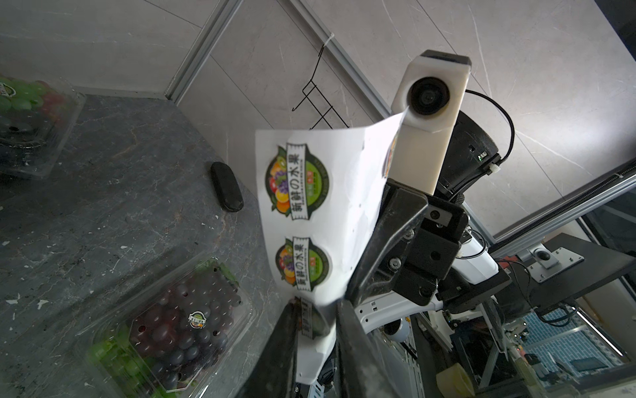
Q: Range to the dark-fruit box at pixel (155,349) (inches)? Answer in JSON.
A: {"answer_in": 11.3}
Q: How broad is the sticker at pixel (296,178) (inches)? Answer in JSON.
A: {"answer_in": 0.8}
